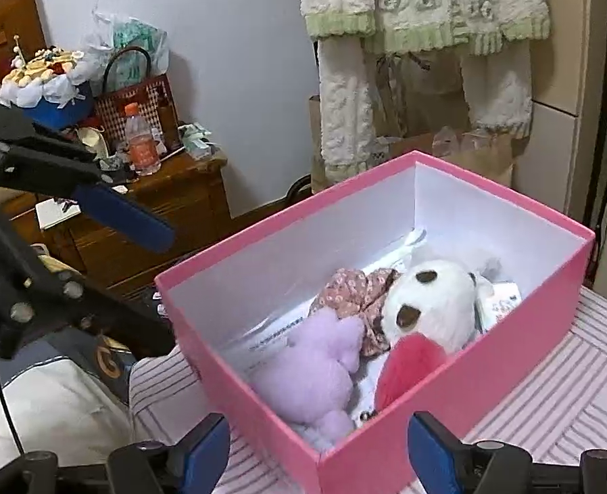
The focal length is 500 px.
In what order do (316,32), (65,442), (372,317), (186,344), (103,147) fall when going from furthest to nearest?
(103,147) > (316,32) > (65,442) > (372,317) > (186,344)

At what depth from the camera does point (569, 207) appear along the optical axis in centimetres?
126.3

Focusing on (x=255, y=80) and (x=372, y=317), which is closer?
(x=372, y=317)

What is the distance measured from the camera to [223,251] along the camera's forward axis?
400 millimetres

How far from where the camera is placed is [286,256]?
444 mm

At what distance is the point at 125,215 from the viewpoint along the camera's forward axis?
0.247 metres

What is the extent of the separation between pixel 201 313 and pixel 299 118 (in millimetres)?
1360

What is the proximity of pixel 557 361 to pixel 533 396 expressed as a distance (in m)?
0.049

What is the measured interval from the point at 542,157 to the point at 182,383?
1.196 meters

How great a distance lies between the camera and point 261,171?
5.590ft

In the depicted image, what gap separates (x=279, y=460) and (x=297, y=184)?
4.982ft

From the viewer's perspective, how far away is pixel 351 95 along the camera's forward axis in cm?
103.0

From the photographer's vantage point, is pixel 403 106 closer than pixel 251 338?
No

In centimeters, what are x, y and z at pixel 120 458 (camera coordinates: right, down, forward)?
(-3.6, 4.0, 8.8)

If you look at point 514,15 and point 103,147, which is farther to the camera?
point 103,147

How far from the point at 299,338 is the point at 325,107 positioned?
2.515ft

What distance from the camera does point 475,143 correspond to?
3.813 feet

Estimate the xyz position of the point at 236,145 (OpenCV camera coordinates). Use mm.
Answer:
(-218, -333, 1611)

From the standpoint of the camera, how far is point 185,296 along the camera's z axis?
393mm

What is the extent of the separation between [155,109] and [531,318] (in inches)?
41.75

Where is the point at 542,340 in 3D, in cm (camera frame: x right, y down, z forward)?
(19.2, 7.1, 36.7)

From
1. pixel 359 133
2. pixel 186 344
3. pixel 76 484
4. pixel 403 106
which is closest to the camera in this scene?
pixel 76 484

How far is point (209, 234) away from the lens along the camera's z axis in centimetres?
125.0
